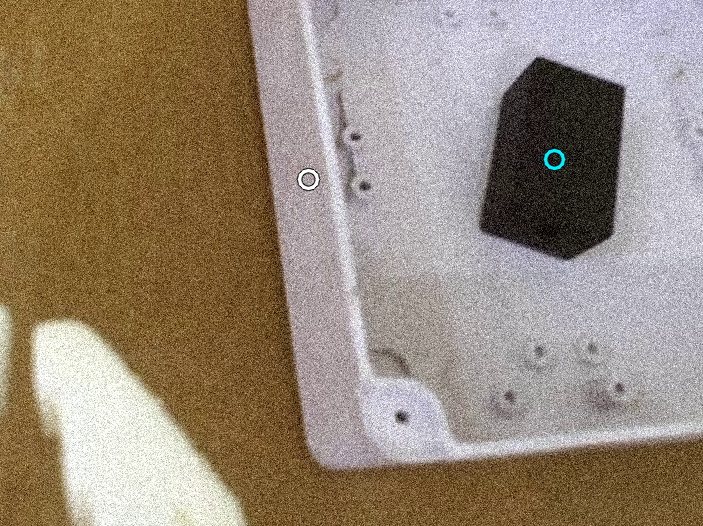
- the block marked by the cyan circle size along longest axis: 4 cm
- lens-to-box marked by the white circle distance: 24 cm
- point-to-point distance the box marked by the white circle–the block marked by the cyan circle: 5 cm
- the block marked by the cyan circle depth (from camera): 25 cm
